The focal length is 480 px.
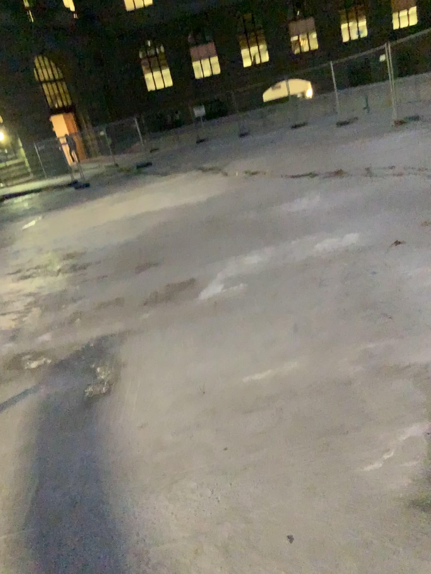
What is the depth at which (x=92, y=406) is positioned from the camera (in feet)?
9.41

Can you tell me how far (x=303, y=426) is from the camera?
2.25 metres

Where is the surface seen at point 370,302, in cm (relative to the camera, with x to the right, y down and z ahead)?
(107, 15, 328)

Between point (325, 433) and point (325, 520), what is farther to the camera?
point (325, 433)

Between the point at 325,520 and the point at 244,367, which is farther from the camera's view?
the point at 244,367

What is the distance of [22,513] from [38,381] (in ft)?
4.32

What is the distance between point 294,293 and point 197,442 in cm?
180

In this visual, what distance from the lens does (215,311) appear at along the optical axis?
3.85 metres

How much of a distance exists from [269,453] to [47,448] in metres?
1.22

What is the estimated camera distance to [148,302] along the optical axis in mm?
4422

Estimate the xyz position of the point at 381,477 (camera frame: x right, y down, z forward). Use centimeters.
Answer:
(65, 77, 187)

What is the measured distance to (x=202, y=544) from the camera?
5.82 ft

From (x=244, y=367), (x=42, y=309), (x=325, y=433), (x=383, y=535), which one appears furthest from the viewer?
(x=42, y=309)

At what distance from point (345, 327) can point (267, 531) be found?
154cm

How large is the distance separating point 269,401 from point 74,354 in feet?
5.92

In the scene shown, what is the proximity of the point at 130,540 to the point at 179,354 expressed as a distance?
1.48 m

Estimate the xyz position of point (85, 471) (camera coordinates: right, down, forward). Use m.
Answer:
(-0.62, 0.92, 2.31)

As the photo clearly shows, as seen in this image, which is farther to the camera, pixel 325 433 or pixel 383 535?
pixel 325 433

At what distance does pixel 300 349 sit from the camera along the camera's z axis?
2.91m

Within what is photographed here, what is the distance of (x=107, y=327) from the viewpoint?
4051 millimetres

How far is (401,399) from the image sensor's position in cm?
225

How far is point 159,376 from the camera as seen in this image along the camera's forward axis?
3.02 metres

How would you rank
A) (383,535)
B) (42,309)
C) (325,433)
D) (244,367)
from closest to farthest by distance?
(383,535) → (325,433) → (244,367) → (42,309)
